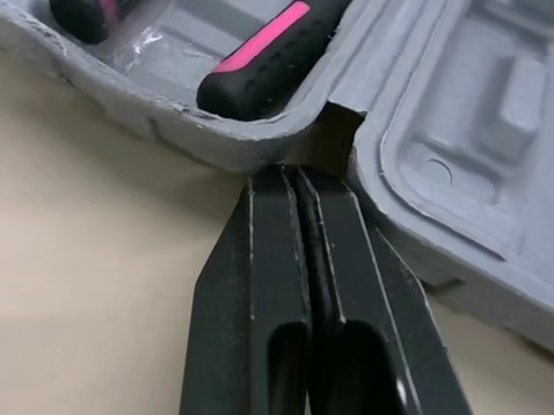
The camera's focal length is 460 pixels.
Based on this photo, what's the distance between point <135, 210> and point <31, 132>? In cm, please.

~3.0cm

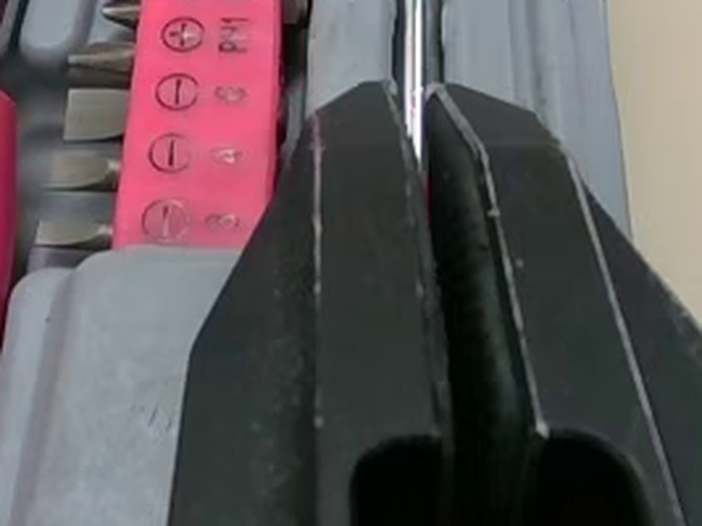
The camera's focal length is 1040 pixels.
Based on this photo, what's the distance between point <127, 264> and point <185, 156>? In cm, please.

~1.5cm

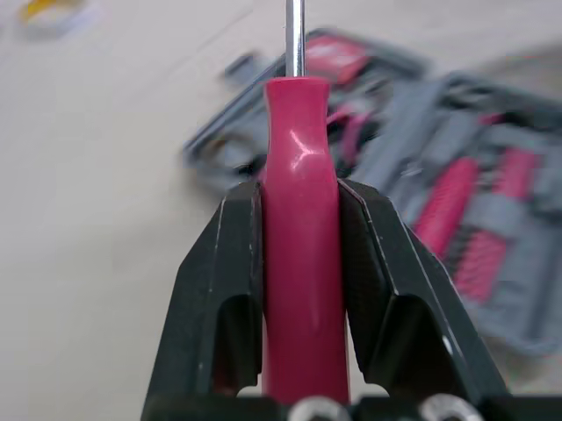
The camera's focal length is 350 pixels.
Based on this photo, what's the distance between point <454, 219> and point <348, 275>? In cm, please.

~16.3cm

